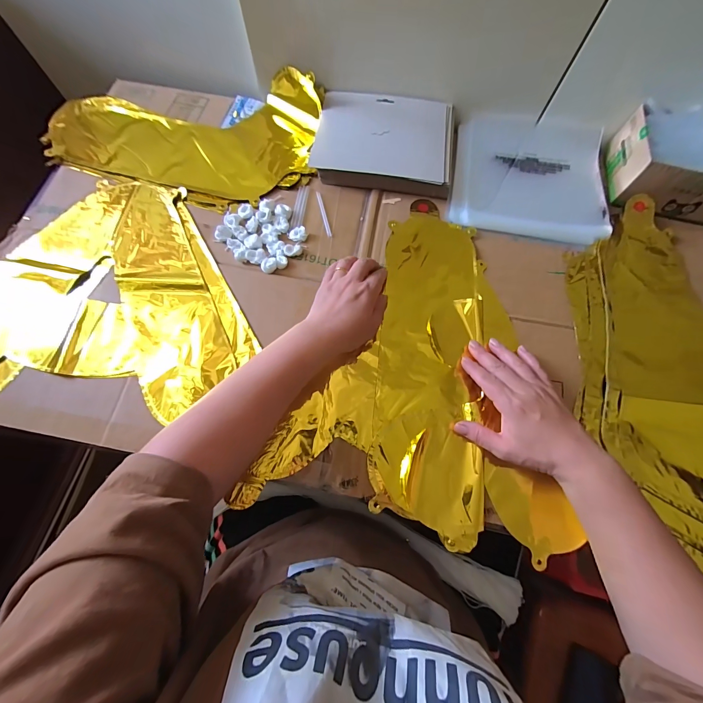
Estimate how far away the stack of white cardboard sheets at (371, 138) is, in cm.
48.3
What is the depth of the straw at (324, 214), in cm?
45.9
